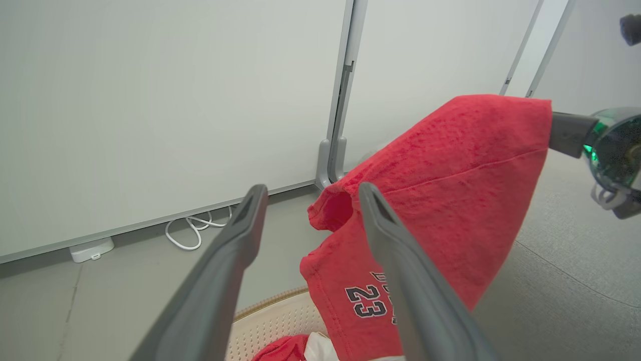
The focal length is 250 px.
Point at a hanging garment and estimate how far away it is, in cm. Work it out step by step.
Pixel: (440, 200)
Edge pixels: (385, 146), (486, 289)
Apparent size = √((486 - 385)² + (289 - 146)²) = 175 px
Real size ≈ 13.5 cm
Distance = focal length · real size / apparent size = 250 · 13.5 / 175 = 19.3 cm
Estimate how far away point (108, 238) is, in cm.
64.3
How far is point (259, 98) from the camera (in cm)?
67.0
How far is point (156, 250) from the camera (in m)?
0.672
